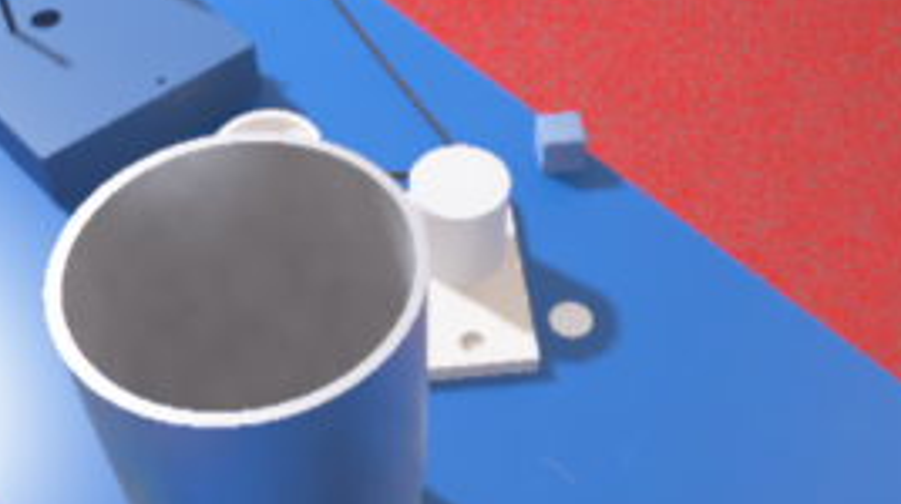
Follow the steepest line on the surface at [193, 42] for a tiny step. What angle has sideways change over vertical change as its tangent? roughly 90 deg
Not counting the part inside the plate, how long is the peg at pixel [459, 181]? roughly 5 cm
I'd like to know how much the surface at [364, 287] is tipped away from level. roughly 88 deg
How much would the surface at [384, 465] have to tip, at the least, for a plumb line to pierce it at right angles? roughly 88 deg
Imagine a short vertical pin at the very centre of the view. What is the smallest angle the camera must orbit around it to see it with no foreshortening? roughly 49 deg
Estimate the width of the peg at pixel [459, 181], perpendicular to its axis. roughly 5 cm
